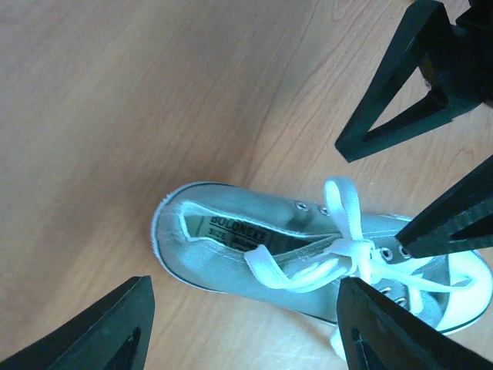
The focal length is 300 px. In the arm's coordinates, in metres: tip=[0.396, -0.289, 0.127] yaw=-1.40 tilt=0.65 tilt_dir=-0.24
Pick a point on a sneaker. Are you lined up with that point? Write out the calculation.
Sneaker: pixel (283, 252)
Going straight down, the gripper lands at: (209, 271)
Error right in the image: about 0.042 m
Error up in the image: about 0.009 m
Image right, in the arm's axes = (cos(yaw), sin(yaw)) = (cos(-1.40), sin(-1.40)) = (0.170, -0.985)
Image up, in the arm's axes = (-sin(yaw), cos(yaw)) = (0.985, 0.170)
Move = error right * image right + error up * image up = 0.042 * (0.170, -0.985) + 0.009 * (0.985, 0.170) = (0.016, -0.040) m
New position = tip + move = (0.396, -0.289) + (0.016, -0.040) = (0.412, -0.329) m
Length of the move = sqrt(0.016^2 + (-0.040)^2) = 0.043 m
Lined up (within 0.02 m)? 0.043 >= 0.02, so no
